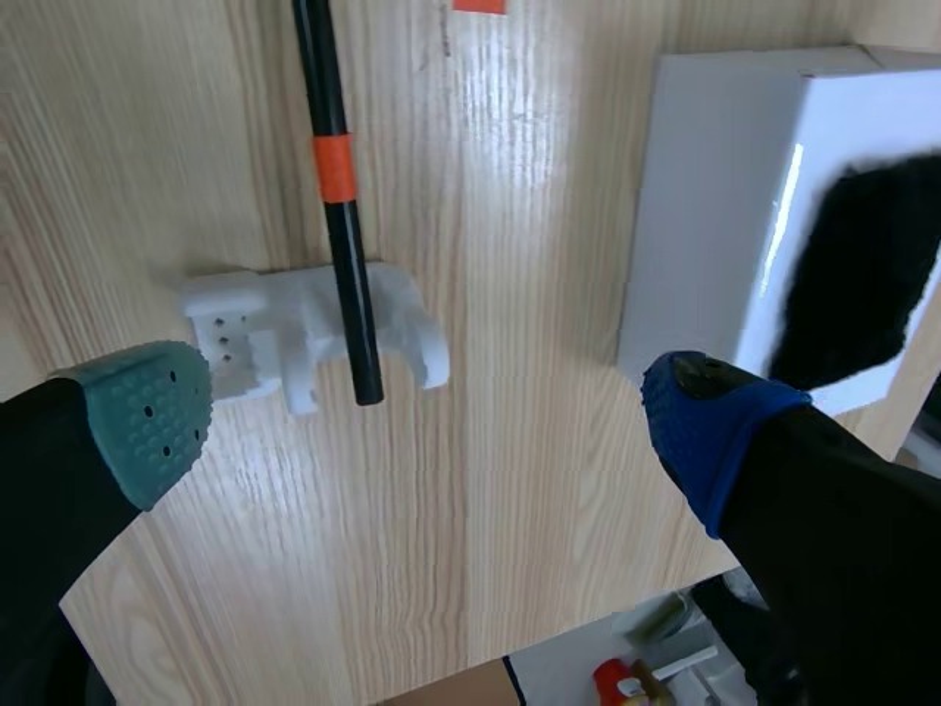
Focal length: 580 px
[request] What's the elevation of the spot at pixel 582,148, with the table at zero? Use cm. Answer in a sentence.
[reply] Relative to the table, the height of the spot at pixel 582,148 is 0.0 cm.
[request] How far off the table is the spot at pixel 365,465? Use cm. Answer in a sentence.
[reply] The spot at pixel 365,465 is 0.0 cm above the table.
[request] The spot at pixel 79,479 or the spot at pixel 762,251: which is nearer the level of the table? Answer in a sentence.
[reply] The one that's lower is the spot at pixel 762,251.
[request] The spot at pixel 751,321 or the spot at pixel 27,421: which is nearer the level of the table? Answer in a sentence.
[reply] The one that's lower is the spot at pixel 751,321.
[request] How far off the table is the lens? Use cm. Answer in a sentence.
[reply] The camera is 21.8 cm above the table.
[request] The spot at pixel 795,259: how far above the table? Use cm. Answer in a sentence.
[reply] Relative to the table, the height of the spot at pixel 795,259 is 7.8 cm.
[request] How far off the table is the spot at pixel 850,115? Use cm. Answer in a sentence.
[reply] Relative to the table, the height of the spot at pixel 850,115 is 7.8 cm.
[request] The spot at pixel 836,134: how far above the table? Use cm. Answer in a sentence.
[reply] Relative to the table, the height of the spot at pixel 836,134 is 7.8 cm.
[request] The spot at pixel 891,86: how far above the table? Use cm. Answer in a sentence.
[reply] The spot at pixel 891,86 is 7.7 cm above the table.
